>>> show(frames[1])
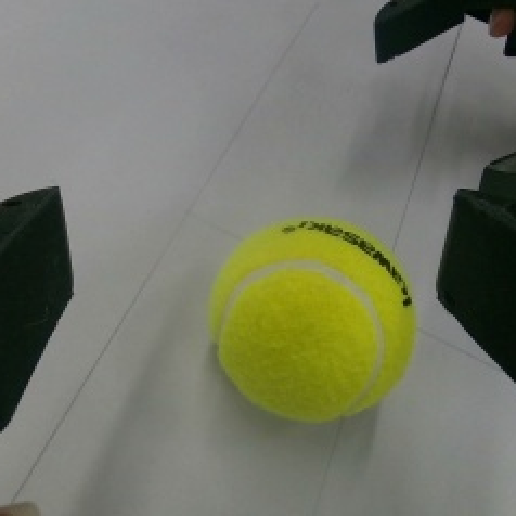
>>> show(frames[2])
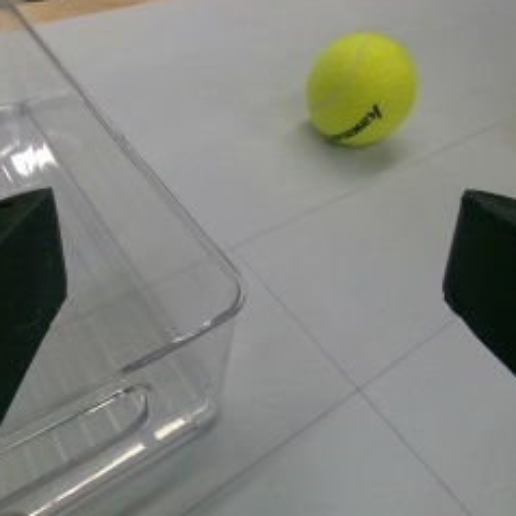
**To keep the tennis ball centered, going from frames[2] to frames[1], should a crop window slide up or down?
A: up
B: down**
B: down

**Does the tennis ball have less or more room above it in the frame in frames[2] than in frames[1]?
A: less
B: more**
A: less

